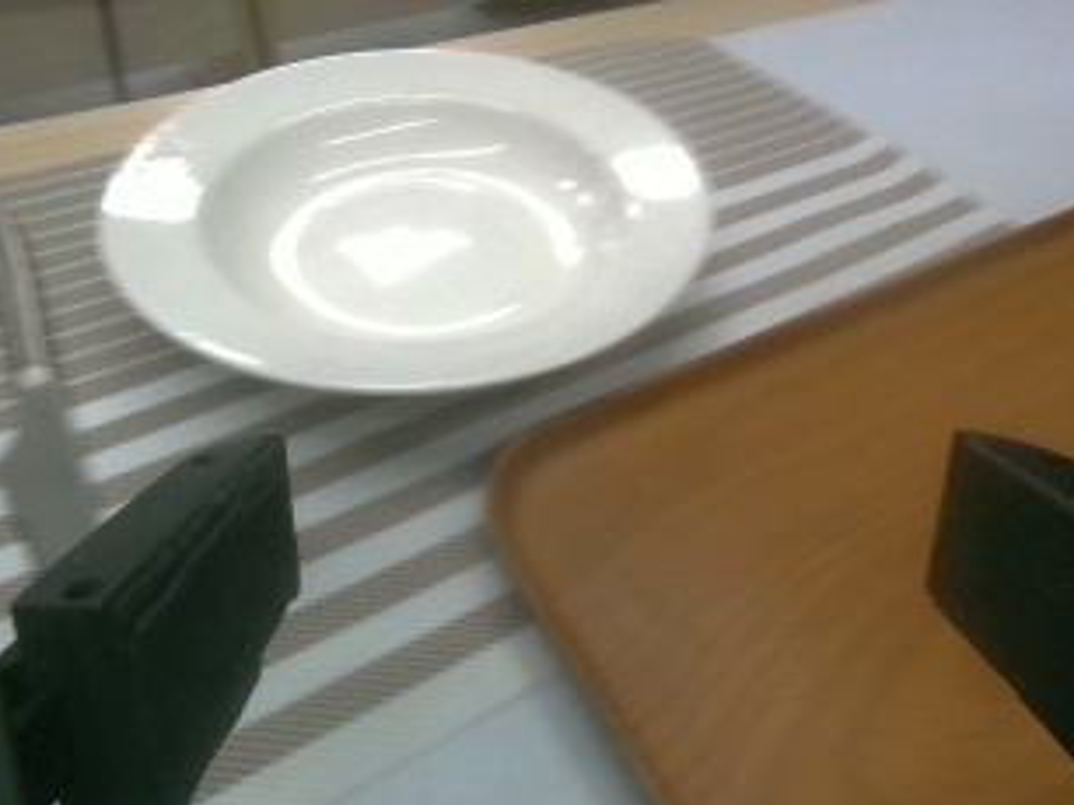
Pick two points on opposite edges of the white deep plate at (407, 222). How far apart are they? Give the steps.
True size ≈ 20.3 cm
Edge pixels: (103, 220), (708, 220)
Size in the image = 708 - 103 = 605 px
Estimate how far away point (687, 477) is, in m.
0.230
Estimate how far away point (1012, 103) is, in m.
0.419
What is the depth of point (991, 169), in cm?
36.9
